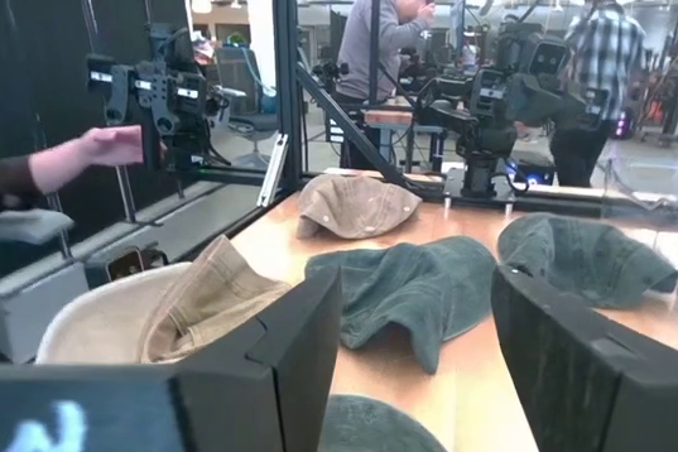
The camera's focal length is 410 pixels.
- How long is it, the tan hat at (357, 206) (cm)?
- Roughly 17.8 cm
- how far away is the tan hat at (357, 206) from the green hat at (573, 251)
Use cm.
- Roughly 31.5 cm
